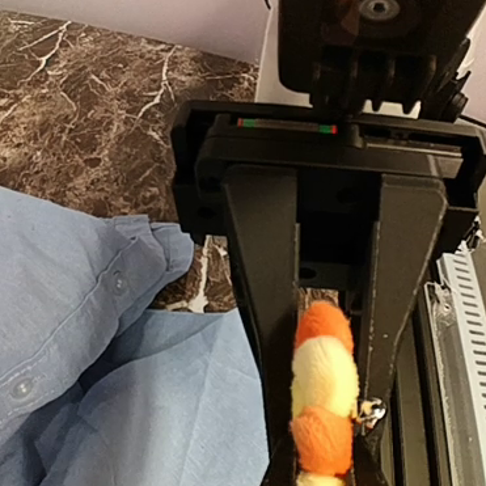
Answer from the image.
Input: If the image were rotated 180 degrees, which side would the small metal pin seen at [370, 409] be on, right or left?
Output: left
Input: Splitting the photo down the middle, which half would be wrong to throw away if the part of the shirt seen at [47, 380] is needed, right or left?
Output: left
